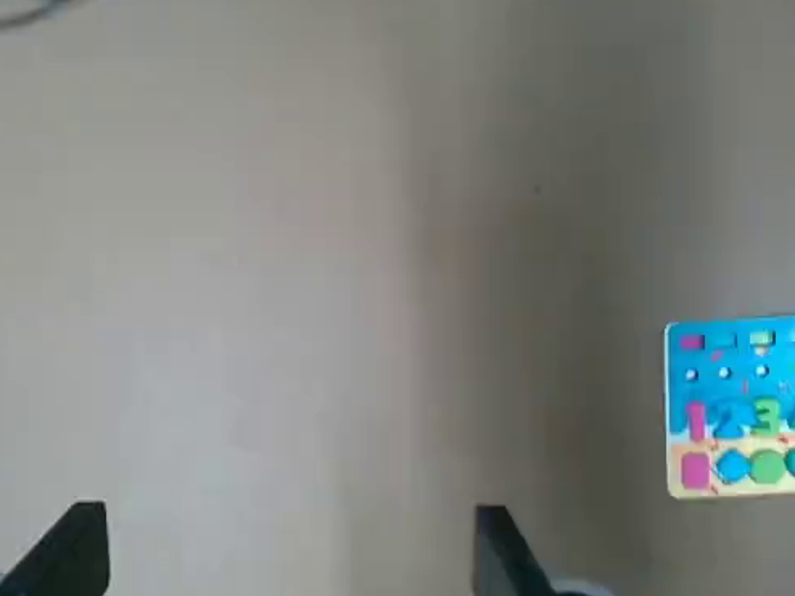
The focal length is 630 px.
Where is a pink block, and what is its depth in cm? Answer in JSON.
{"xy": [696, 472], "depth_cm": 62.4}
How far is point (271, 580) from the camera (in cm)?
63.8
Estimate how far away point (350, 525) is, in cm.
63.2
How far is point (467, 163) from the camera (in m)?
0.606
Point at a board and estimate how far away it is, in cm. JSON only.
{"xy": [752, 384], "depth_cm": 61.7}
